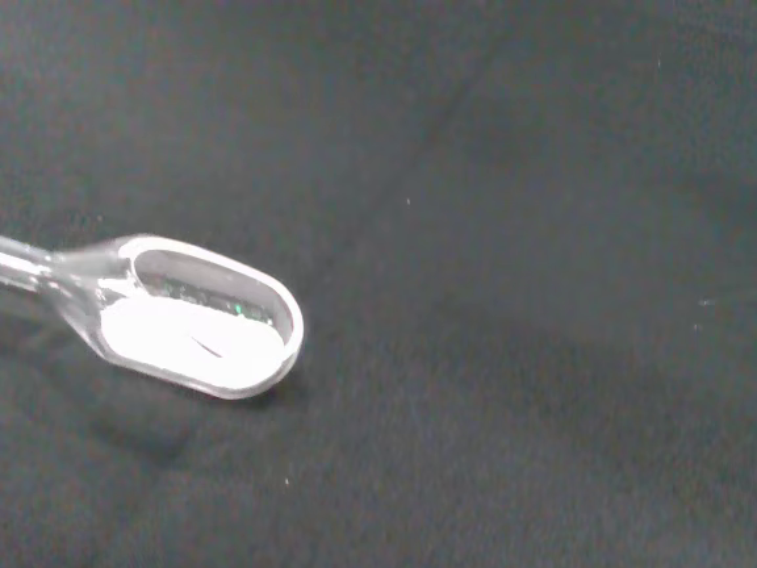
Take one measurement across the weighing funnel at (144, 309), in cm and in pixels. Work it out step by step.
Real size ≈ 3.8 cm
Edge pixels: (126, 369), (168, 238)
Size in the image = √((168 - 126)² + (369 - 238)²) = 138 px
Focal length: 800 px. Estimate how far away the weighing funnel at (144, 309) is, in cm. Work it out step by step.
Distance = focal length · real size / size in the image = 800 · 3.8 / 138 = 22.0 cm
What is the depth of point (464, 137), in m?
0.332
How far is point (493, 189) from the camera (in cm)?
30.7
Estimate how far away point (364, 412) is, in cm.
22.0
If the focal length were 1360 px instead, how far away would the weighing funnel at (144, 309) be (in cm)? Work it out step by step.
Distance = focal length · real size / size in the image = 1360 · 3.8 / 138 = 37.4 cm
